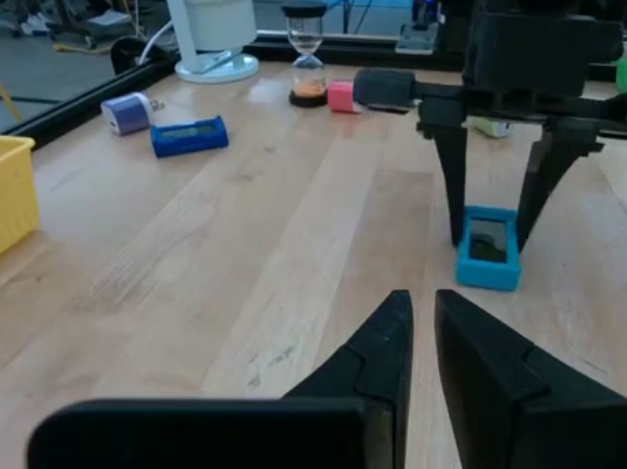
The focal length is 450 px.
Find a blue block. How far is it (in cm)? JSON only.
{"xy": [494, 276], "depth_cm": 24.9}
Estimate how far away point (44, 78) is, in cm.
290.8
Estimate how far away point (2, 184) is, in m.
0.25
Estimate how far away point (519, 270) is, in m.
0.24
